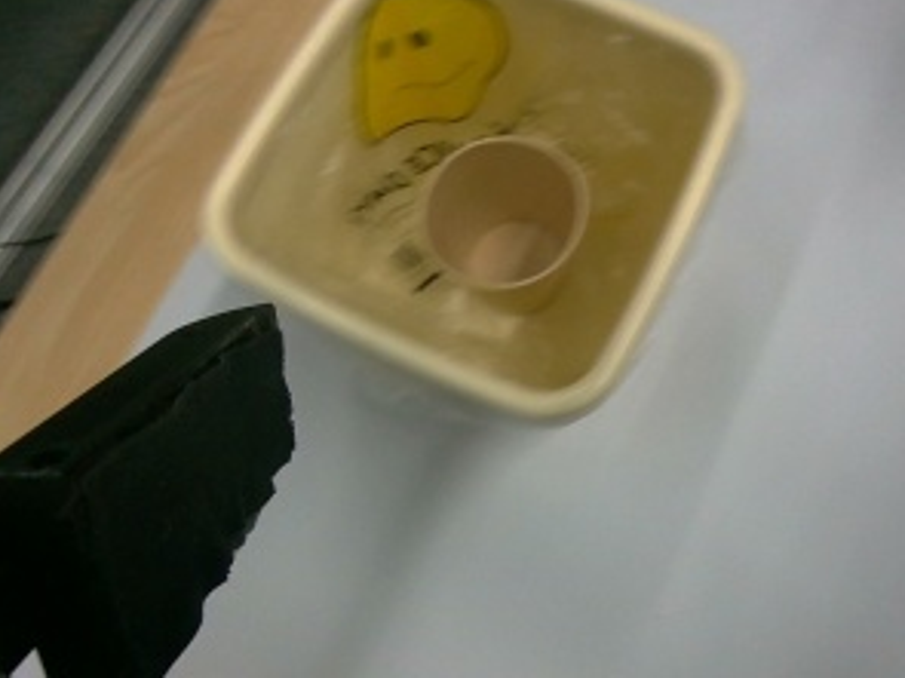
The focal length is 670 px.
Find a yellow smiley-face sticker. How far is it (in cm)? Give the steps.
Position in the image: (434, 44)
Edge pixels: (360, 66), (503, 56)
Size in the image = √((503 − 360)² + (66 − 56)²) = 143 px
Physical size ≈ 6.5 cm
Depth = focal length × physical size ÷ size in the image = 670 × 6.5 ÷ 143 = 30.5 cm
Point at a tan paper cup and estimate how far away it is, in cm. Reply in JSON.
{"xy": [507, 204], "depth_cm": 35.5}
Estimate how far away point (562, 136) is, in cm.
34.6
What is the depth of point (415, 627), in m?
0.336
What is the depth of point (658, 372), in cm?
36.1
